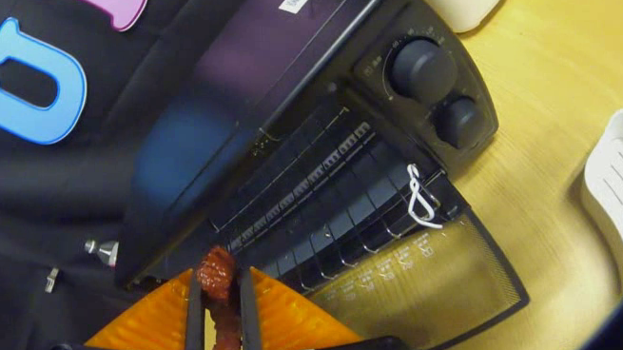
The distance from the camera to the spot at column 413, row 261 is 253mm.
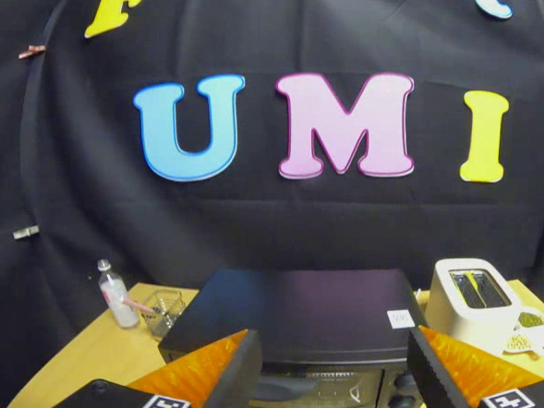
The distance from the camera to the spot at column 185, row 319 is 354mm.
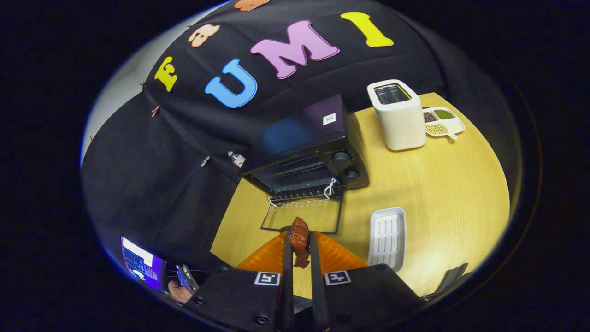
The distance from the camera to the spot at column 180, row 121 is 864mm.
